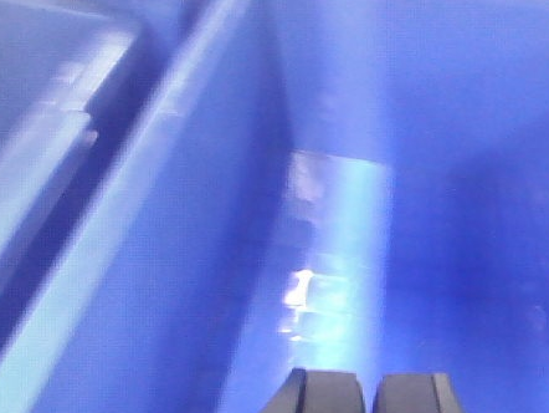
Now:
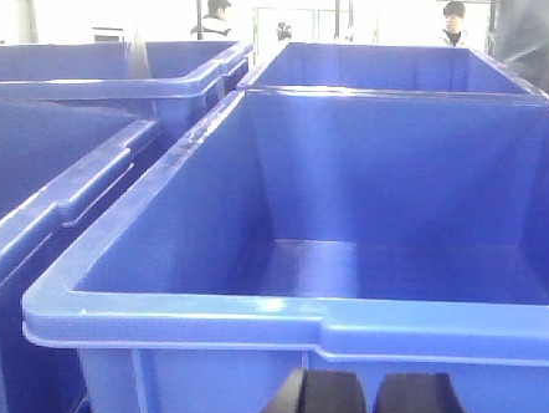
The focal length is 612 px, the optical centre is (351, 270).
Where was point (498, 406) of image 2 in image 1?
out of view
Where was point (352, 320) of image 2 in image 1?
out of view
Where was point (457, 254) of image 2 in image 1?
[512, 200]
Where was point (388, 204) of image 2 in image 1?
[437, 128]
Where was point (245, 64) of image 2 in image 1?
out of view
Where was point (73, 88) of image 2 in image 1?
out of view
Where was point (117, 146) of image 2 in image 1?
[71, 106]
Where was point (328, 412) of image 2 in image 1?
on the gripper
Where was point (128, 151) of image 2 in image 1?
[87, 115]
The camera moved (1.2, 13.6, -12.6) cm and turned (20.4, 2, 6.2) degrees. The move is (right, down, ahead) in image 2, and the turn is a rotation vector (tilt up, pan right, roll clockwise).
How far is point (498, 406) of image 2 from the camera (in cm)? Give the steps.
Same point in image 1: out of view, so can't triangulate
Depth by eye: about 25.2 cm
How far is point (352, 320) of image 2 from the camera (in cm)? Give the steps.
Same point in image 1: out of view, so can't triangulate
Depth by eye: about 23.3 cm
